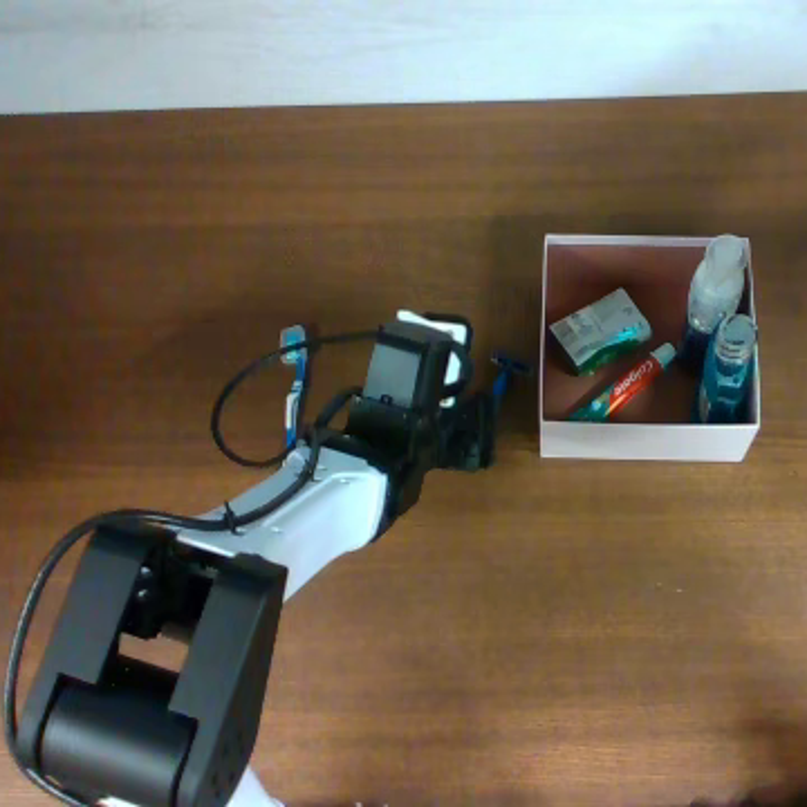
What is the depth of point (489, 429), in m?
0.864
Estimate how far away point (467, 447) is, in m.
0.849
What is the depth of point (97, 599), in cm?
46.7
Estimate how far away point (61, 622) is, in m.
0.466
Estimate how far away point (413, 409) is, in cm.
72.2
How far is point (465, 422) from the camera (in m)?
0.845
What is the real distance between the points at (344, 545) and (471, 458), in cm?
23.5
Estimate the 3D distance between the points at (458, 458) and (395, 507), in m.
0.171
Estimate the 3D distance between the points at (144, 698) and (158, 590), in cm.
5.6
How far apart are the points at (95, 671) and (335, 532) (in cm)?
16.9
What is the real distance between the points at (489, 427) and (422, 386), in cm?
13.7
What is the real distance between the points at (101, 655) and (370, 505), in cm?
20.9
